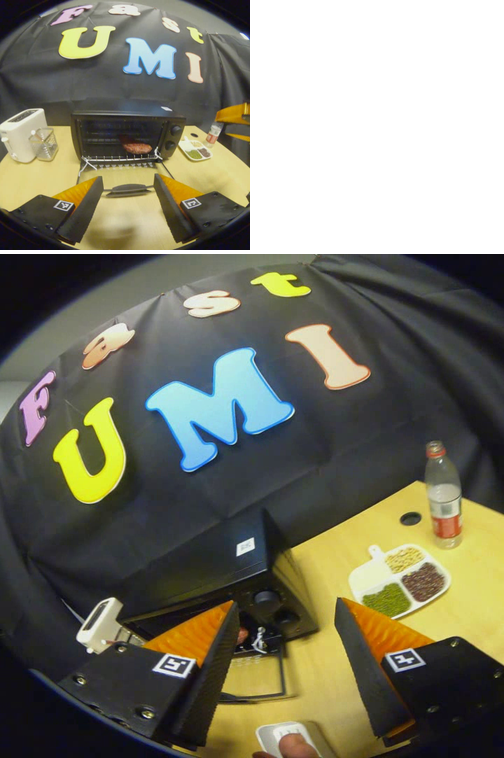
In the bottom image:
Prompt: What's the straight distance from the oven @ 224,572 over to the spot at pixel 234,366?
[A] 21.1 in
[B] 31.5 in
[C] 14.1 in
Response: [A] 21.1 in

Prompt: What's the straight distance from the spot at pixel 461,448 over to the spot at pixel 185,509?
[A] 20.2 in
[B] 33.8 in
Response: [B] 33.8 in

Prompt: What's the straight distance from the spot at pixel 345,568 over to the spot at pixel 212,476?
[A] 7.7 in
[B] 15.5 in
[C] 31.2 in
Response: [B] 15.5 in

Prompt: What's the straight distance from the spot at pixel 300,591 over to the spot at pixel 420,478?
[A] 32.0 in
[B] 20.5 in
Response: [B] 20.5 in

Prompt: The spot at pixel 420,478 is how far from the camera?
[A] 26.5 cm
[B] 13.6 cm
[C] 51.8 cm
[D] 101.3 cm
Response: [C] 51.8 cm

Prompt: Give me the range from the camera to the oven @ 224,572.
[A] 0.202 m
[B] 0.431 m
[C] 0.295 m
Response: [C] 0.295 m

